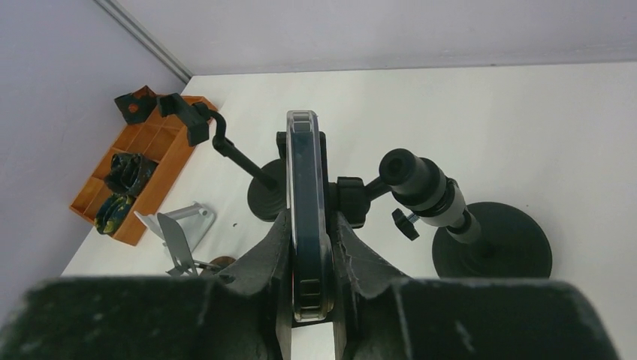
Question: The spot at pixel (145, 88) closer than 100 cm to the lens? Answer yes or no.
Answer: yes

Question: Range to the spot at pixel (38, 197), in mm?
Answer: 723 mm

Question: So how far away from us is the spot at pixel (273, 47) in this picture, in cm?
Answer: 66.3 cm

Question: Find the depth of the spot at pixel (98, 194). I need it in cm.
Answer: 73.9 cm

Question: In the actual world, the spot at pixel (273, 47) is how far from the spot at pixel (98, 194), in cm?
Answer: 52.0 cm

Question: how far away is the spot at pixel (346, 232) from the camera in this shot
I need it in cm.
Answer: 11.3 cm

